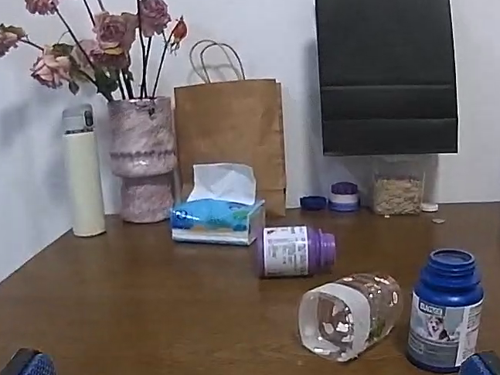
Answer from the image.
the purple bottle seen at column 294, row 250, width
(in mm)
65 mm
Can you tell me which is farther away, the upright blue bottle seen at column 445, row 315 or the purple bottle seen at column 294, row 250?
The purple bottle
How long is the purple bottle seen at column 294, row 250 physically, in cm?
10 cm
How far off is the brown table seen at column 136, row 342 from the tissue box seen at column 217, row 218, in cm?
31 cm
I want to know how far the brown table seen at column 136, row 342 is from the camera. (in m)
0.46 m
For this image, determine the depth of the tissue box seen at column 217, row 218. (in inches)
29 in
